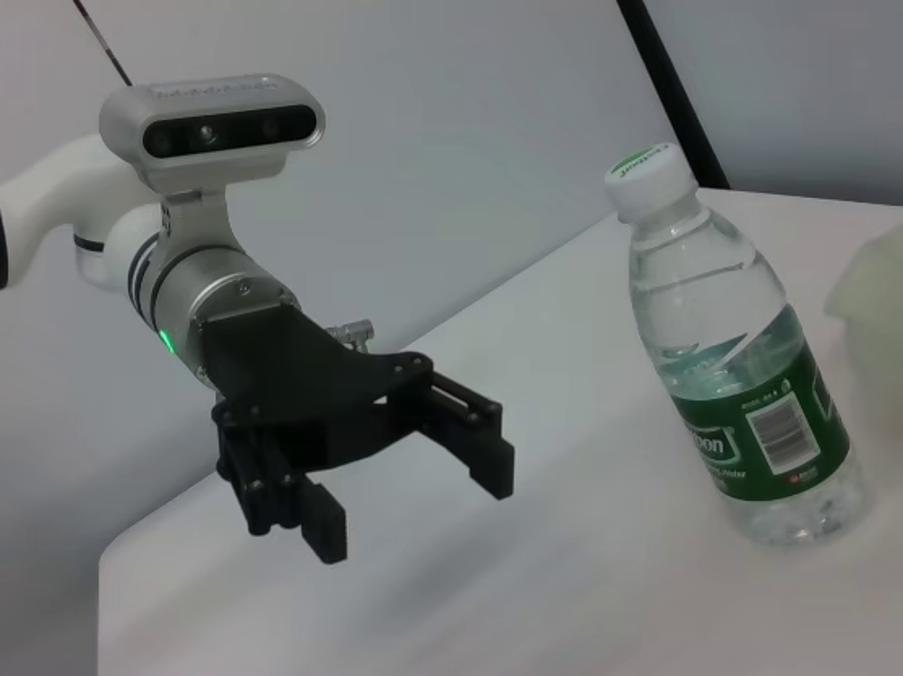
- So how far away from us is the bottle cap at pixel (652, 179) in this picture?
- Approx. 374 mm
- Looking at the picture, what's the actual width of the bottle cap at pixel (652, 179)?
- Approx. 31 mm
